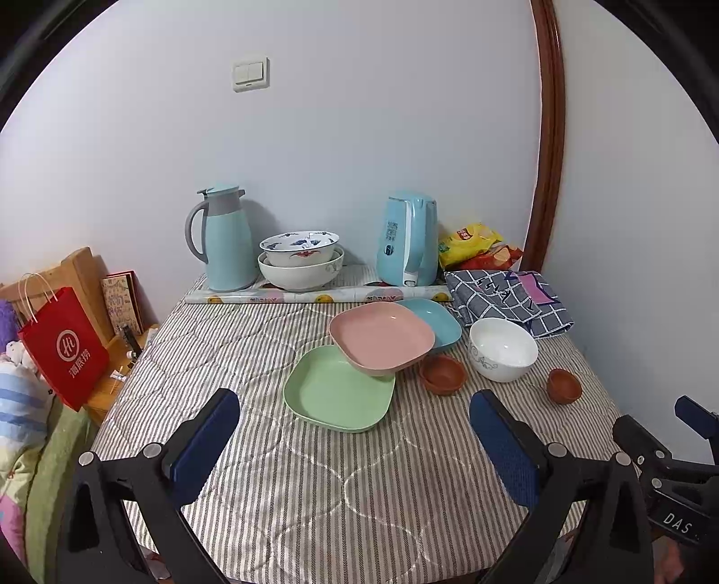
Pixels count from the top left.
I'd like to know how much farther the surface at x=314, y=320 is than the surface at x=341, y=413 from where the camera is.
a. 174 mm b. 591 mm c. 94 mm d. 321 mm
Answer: a
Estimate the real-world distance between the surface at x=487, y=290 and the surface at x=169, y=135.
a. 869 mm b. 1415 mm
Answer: a
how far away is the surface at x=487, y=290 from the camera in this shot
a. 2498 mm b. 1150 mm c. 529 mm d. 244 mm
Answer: c
